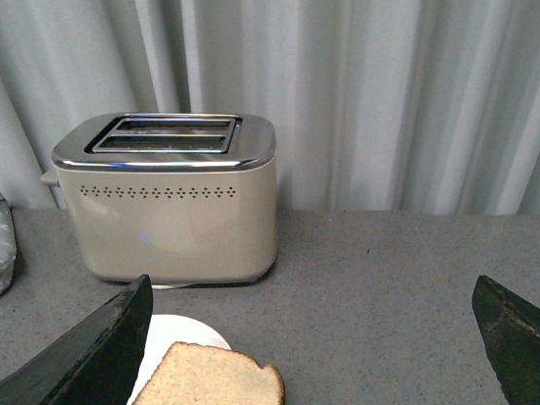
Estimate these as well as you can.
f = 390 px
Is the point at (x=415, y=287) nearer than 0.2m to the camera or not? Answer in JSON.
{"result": false}
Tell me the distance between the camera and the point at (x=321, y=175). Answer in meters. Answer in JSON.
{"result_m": 0.671}
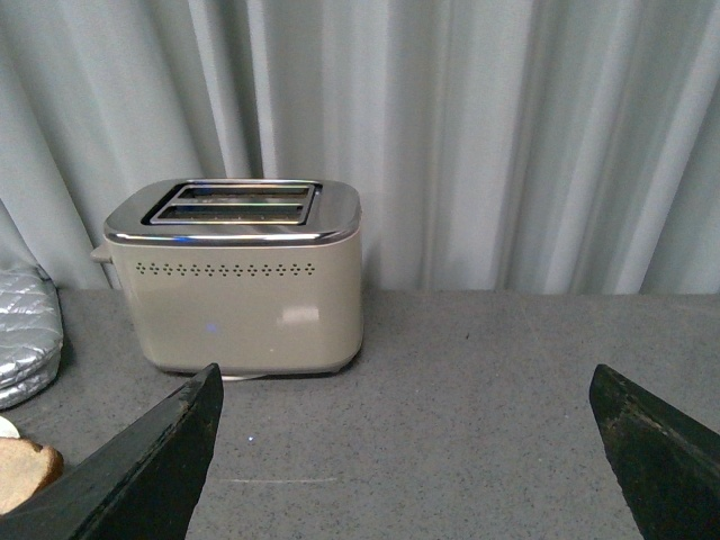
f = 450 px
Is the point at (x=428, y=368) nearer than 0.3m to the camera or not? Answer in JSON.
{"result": false}
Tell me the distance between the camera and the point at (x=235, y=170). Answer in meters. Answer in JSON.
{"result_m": 0.581}
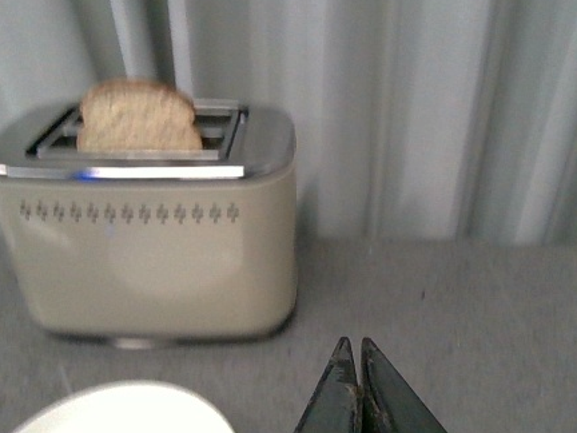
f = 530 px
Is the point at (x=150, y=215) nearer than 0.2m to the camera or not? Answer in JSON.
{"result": false}
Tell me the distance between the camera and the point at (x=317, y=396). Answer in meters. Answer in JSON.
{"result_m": 0.080}
